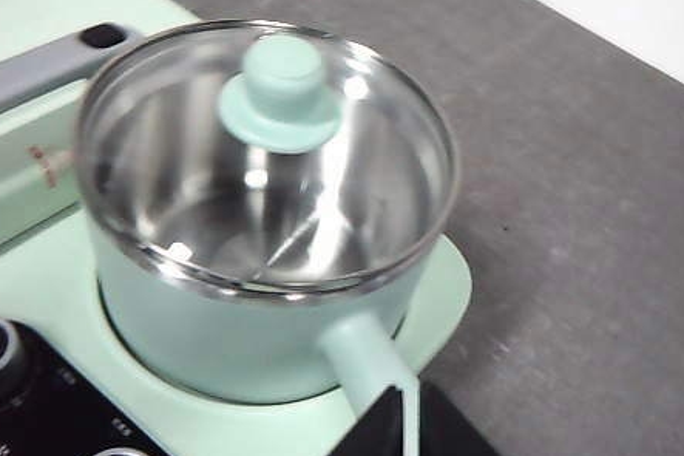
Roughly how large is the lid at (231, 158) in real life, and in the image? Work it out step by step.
Actual size ≈ 15.4 cm
Edge pixels: (77, 152), (455, 168)
Apparent size = √((455 - 77)² + (168 - 152)²) = 378 px
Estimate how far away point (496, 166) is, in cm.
53.6
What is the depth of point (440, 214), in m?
0.28
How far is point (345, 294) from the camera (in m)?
0.26
